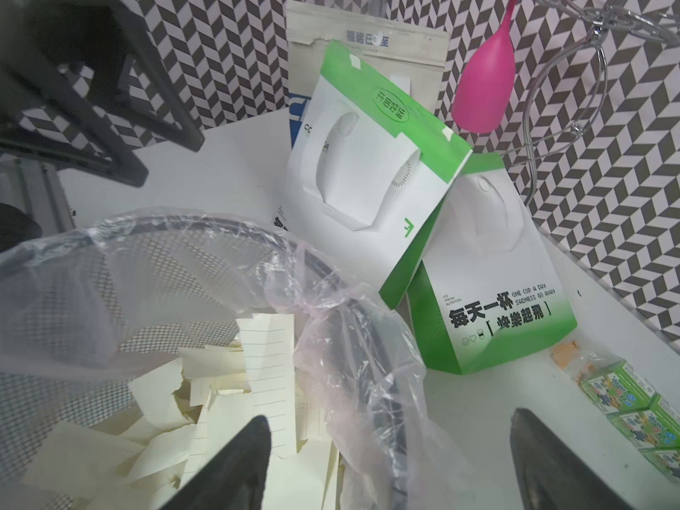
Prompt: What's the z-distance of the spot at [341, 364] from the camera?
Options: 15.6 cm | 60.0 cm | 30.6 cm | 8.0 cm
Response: 15.6 cm

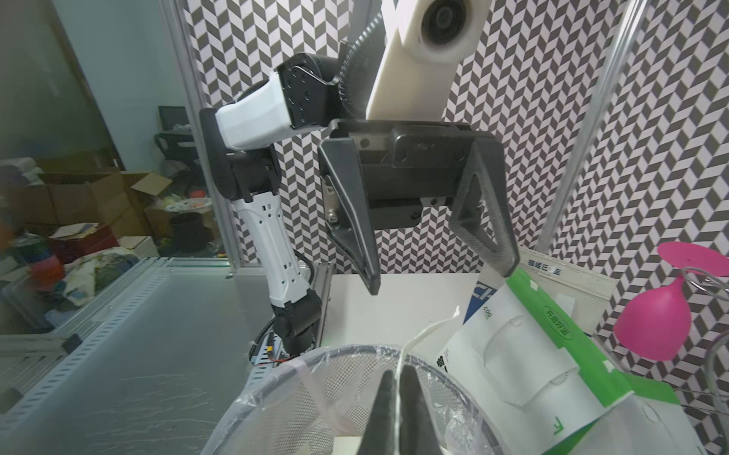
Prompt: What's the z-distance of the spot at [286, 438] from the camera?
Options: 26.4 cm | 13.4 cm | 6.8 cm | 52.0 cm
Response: 26.4 cm

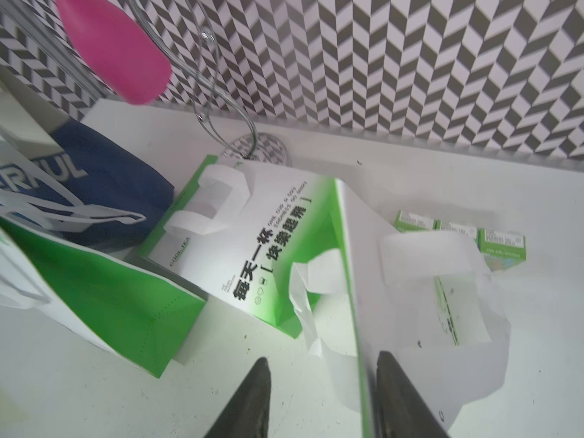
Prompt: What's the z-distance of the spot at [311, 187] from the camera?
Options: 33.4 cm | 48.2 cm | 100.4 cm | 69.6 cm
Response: 33.4 cm

